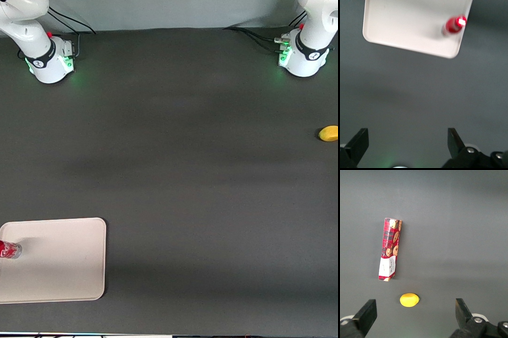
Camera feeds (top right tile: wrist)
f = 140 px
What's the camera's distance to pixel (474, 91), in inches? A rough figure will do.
approx. 23 in
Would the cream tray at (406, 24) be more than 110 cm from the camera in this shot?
no
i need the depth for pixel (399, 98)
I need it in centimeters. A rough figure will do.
approx. 57 cm
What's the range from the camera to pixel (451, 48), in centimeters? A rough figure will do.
approx. 53 cm
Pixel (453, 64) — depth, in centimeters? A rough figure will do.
approx. 54 cm
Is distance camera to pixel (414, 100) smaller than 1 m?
yes
